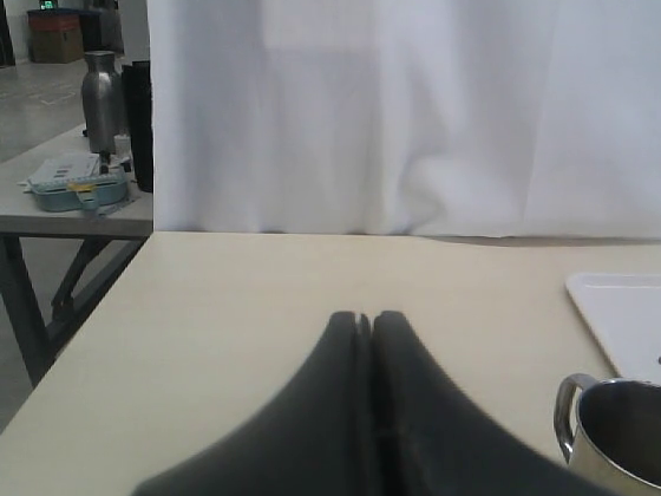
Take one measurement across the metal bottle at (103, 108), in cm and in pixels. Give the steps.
True size ~ 18.1 cm
Edges: (96, 51), (109, 151)
Size in pixels = sqrt((109 - 96)**2 + (151 - 51)**2) = 101 px
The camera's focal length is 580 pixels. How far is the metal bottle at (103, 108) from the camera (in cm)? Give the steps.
Distance from the camera = focal length * true size / size in pixels = 580 * 18.1 / 101 = 103.9 cm
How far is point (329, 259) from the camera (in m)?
0.669
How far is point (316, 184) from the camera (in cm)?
69.8
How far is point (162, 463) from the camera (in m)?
0.396
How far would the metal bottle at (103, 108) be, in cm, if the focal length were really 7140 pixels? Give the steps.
Distance from the camera = focal length * true size / size in pixels = 7140 * 18.1 / 101 = 1279.5 cm
